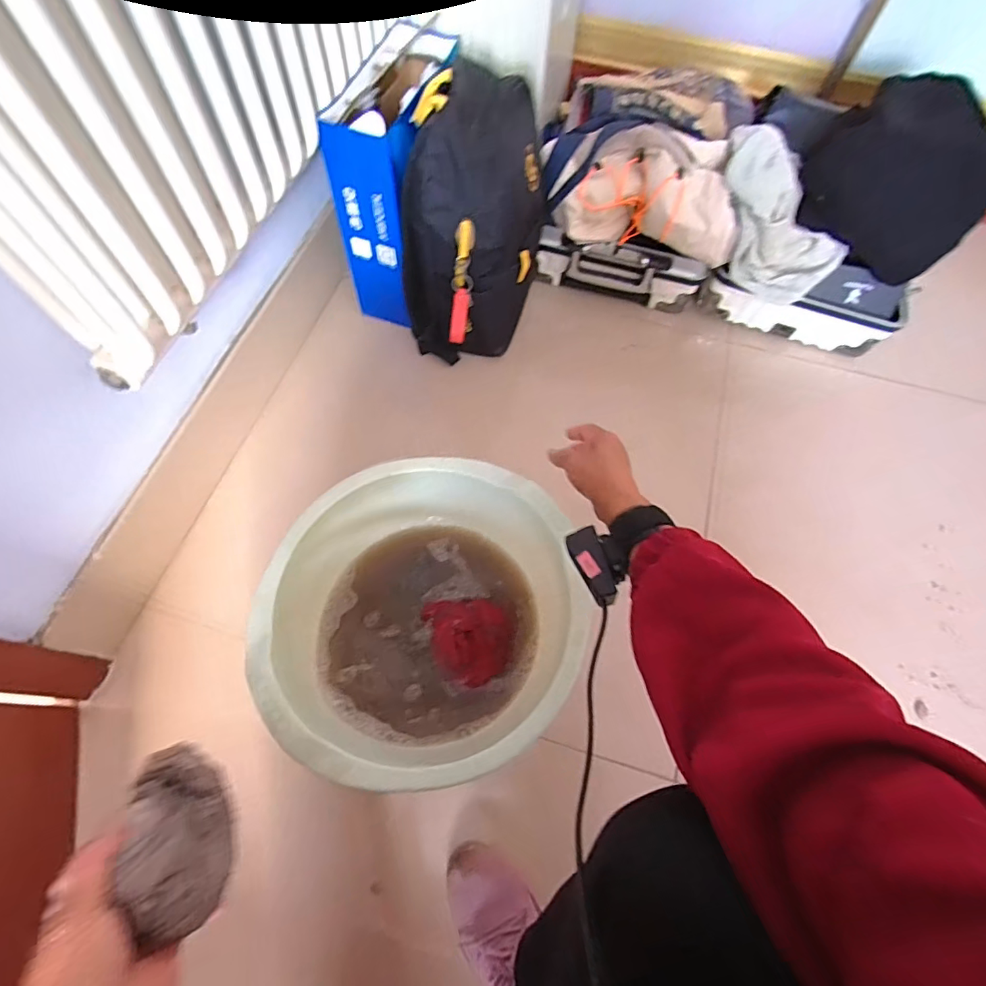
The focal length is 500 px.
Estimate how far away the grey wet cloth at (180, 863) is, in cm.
31.2
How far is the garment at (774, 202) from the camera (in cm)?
80.6
